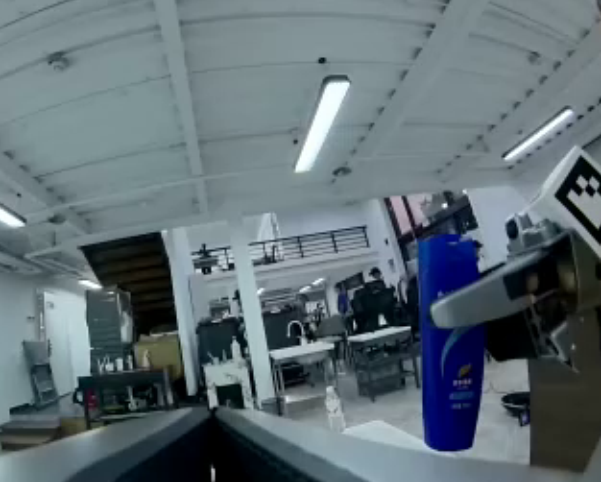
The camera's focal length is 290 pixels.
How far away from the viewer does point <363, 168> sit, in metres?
4.009m
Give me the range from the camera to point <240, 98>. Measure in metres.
2.216m
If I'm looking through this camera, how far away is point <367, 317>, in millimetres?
4479mm
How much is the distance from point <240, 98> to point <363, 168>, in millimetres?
2211mm
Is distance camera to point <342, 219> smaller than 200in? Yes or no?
no
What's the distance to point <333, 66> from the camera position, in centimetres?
218.6cm
